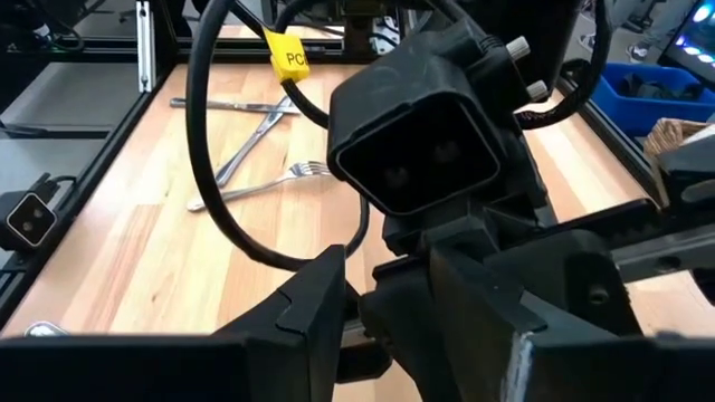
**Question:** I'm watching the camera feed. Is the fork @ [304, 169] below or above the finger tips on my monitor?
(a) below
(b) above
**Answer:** b

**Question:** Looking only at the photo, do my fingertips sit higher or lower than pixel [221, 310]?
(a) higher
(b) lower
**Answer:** a

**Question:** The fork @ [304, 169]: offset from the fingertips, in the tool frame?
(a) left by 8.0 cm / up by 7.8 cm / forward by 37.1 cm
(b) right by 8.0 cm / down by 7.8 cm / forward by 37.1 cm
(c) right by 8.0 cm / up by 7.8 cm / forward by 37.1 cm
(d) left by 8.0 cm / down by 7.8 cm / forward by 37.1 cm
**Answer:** d

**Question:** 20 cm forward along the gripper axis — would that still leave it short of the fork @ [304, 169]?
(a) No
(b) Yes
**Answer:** b

